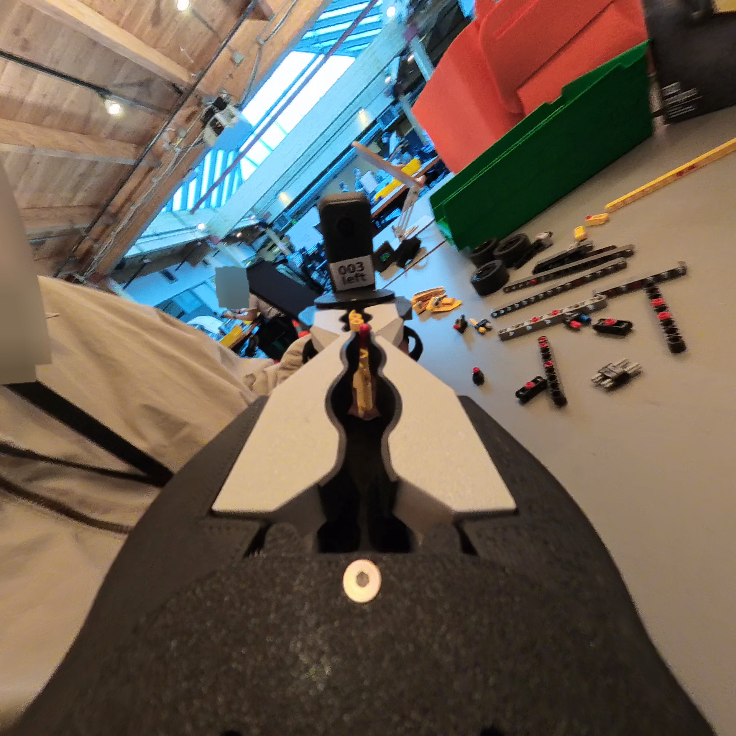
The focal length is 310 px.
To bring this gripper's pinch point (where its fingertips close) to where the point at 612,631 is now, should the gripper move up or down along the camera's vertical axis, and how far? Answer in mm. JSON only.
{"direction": "down", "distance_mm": 55}

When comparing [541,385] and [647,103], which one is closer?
[541,385]

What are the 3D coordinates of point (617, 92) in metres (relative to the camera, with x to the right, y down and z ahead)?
(0.313, -0.345, 0.387)

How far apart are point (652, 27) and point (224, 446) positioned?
613mm

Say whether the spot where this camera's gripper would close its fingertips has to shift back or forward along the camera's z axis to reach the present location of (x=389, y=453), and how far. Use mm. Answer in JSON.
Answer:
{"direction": "back", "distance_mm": 76}

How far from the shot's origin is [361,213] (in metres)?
0.257

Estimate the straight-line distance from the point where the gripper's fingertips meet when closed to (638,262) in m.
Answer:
0.263

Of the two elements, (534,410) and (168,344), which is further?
(168,344)

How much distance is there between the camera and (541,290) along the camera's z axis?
0.307 metres

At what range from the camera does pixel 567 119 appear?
401mm

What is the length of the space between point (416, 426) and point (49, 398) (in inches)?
12.14

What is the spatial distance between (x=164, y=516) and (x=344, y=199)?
0.826ft

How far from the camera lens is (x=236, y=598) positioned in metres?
0.047

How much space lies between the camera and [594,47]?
534 mm

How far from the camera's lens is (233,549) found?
58mm

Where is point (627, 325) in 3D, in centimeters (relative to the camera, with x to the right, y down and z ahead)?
(17.8, -2.9, 21.2)

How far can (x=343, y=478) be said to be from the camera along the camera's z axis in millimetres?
264

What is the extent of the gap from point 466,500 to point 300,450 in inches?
1.58

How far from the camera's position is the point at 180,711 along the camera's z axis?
3.8 cm

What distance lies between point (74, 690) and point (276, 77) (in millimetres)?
6773

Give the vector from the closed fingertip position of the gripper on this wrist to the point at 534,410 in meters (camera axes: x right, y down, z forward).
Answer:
(0.119, 0.045, 0.067)

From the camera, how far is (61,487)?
235 mm

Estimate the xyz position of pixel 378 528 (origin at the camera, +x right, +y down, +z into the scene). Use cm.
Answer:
(0.7, 11.4, 21.9)

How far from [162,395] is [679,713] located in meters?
0.365

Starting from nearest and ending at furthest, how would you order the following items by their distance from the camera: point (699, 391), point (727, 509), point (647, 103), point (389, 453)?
point (389, 453) → point (727, 509) → point (699, 391) → point (647, 103)

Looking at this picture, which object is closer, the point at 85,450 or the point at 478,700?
the point at 478,700

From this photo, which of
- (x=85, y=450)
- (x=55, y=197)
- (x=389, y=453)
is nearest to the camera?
(x=389, y=453)
